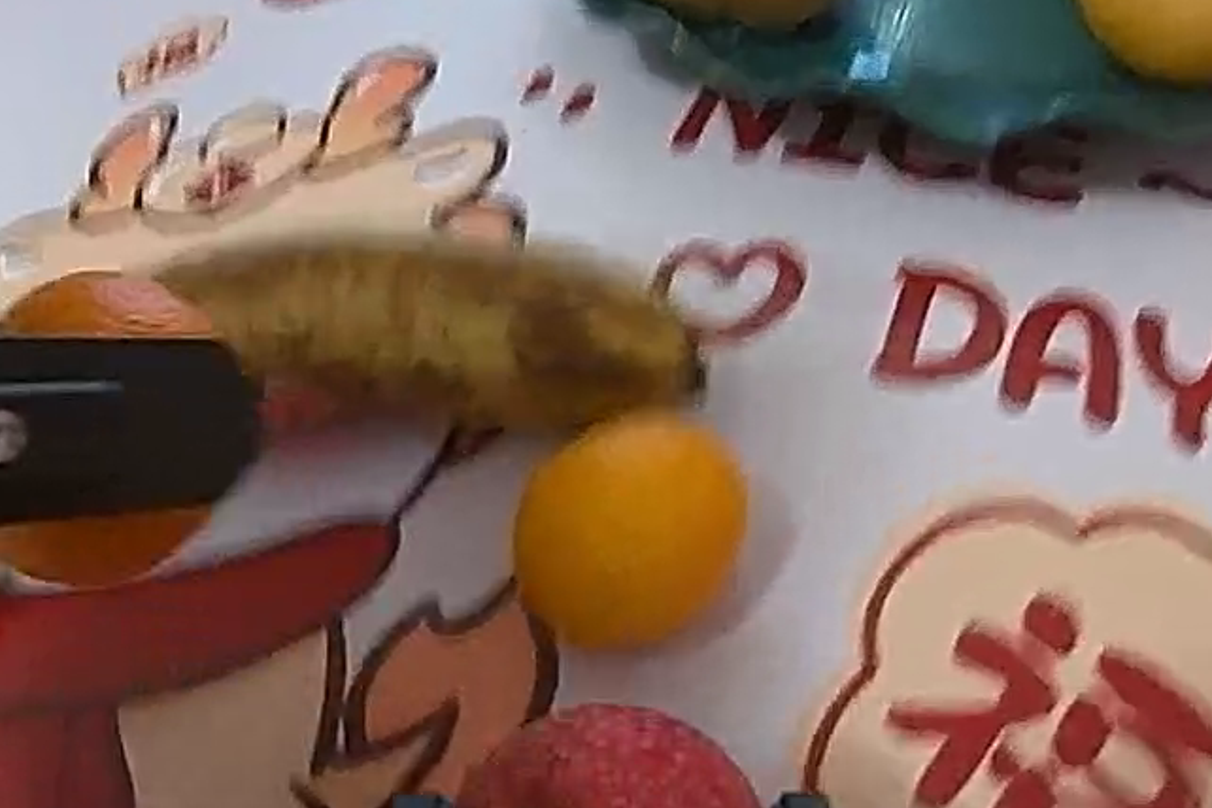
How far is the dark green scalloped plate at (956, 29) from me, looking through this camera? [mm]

Approx. 254 millimetres.

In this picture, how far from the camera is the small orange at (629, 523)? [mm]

Approx. 162 millimetres.

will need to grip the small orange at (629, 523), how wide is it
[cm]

Approx. 3.3 centimetres.

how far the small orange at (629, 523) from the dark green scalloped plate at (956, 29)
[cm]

Approx. 17.2 centimetres.

